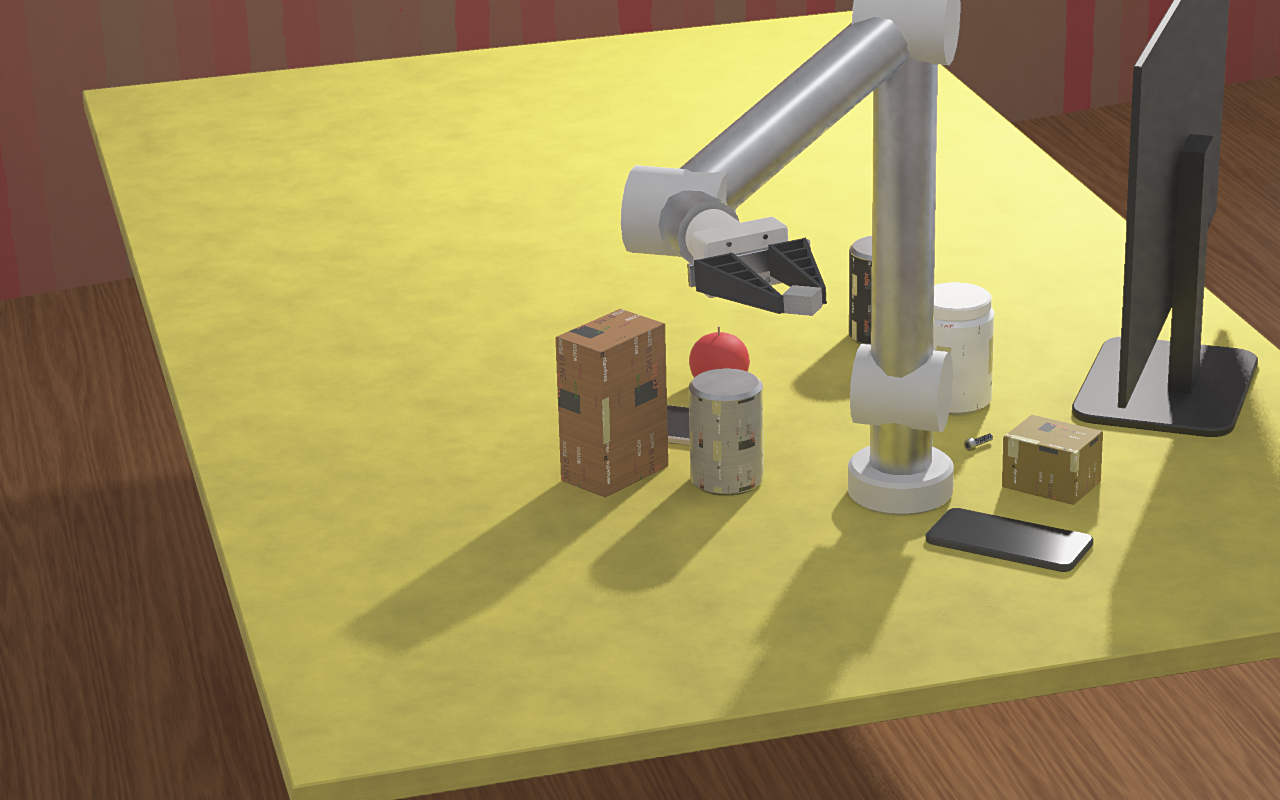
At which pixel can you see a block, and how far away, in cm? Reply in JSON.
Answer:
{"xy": [802, 300], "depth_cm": 242.2}

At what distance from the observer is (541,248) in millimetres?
3582

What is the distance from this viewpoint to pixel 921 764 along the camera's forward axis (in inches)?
165.57

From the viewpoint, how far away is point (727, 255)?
2511 millimetres

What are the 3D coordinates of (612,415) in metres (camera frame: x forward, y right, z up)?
(2.927, -0.027, -0.015)

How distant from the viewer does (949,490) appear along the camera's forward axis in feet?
9.57

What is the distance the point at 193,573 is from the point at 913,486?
2162 mm

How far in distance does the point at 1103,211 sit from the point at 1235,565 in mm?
945

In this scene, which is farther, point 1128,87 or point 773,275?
point 1128,87

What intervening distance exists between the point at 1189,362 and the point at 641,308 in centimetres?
65.1

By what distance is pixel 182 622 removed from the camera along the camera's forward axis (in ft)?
15.24

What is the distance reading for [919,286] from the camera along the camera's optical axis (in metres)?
2.82

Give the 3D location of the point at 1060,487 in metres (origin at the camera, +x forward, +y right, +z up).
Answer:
(2.914, 0.416, -0.086)

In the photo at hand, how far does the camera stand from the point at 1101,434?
2934mm

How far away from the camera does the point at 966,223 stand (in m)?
3.62

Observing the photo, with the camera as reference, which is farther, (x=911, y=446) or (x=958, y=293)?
(x=958, y=293)

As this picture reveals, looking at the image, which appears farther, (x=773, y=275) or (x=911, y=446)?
(x=911, y=446)

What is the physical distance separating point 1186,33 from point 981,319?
36.0 centimetres

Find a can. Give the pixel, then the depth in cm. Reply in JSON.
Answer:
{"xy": [726, 432], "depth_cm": 291.8}
